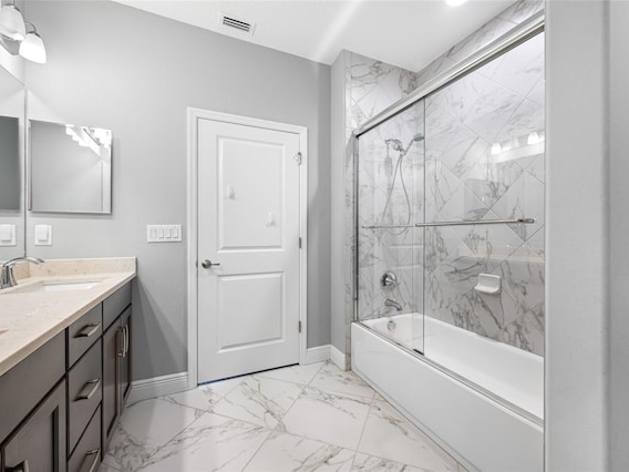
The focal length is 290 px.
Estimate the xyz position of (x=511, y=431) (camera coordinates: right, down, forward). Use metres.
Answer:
(0.78, 0.78, 1.14)

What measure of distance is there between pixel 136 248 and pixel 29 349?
4.60ft

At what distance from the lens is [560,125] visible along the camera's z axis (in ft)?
2.38

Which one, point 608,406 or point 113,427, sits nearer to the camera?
point 608,406

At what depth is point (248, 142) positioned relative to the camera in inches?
90.0

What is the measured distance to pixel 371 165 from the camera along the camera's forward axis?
235 centimetres

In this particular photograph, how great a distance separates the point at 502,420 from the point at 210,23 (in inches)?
113

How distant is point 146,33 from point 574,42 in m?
2.37

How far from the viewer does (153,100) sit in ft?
6.67

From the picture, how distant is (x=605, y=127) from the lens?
65 centimetres

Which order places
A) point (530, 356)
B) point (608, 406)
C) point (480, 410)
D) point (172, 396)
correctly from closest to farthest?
point (608, 406), point (480, 410), point (530, 356), point (172, 396)

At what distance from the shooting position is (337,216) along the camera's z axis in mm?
2490

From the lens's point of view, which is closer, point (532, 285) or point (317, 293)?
point (532, 285)

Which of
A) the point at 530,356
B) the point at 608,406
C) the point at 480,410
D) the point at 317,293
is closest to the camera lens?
the point at 608,406

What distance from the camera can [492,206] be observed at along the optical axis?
192 centimetres

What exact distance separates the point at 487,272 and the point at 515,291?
21cm

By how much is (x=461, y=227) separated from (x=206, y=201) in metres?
1.88

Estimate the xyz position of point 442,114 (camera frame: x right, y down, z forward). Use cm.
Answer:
(92, -86, 207)

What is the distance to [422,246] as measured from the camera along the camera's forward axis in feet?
7.25

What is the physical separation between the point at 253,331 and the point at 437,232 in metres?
1.64

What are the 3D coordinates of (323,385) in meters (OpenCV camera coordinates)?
(0.07, 1.09, 2.15)

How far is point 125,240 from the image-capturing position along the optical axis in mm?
1967

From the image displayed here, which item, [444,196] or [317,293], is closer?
[444,196]
